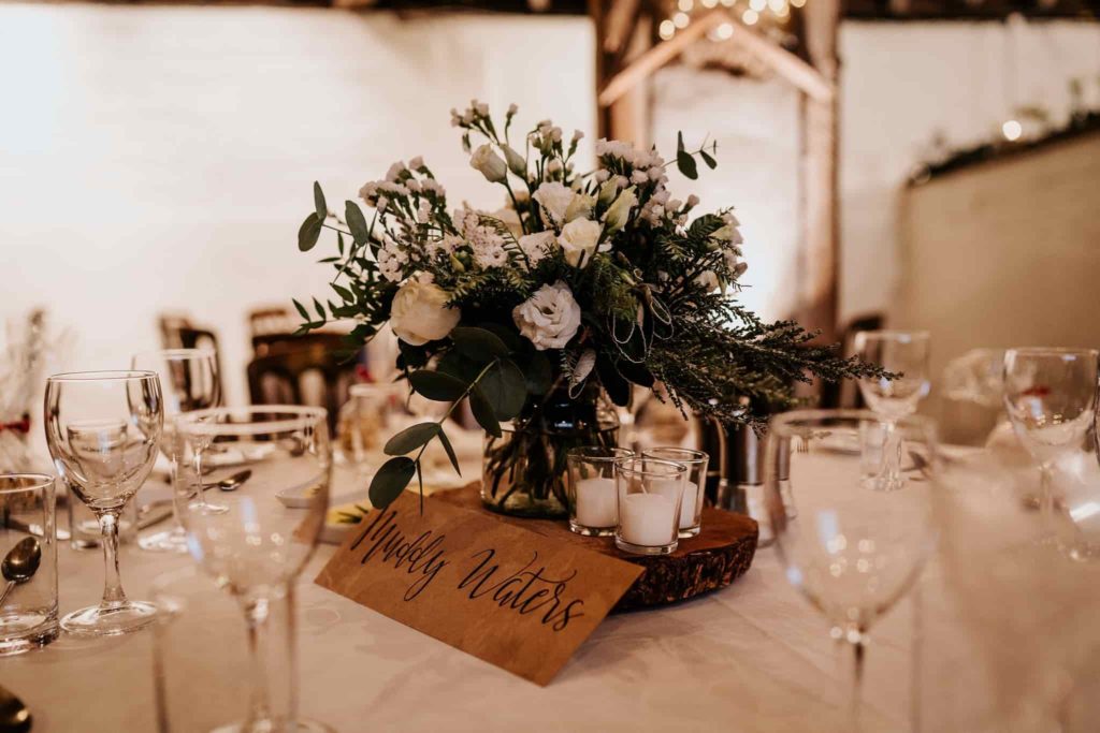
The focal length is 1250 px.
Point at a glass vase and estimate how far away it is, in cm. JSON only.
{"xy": [544, 452], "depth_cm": 95.0}
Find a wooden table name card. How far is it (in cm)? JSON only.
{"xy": [479, 584], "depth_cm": 84.0}
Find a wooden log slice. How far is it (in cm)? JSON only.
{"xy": [660, 569], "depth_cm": 85.3}
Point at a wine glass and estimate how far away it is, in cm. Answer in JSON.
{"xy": [104, 469], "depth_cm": 85.2}
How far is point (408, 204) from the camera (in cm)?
93.4
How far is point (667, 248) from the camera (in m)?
0.90
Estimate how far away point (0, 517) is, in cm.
79.0
